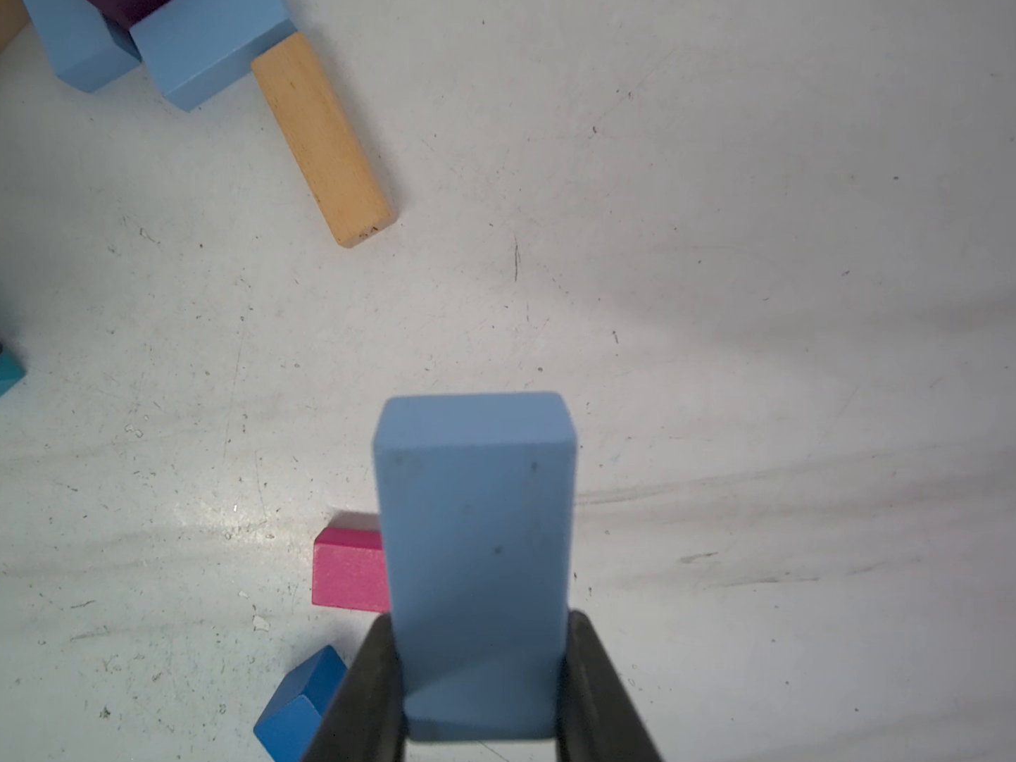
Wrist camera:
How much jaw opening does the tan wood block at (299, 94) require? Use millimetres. Somewhere near 26 millimetres.
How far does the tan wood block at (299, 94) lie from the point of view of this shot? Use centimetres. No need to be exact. Somewhere near 19 centimetres.
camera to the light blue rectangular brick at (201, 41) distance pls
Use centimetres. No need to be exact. Approximately 19 centimetres.
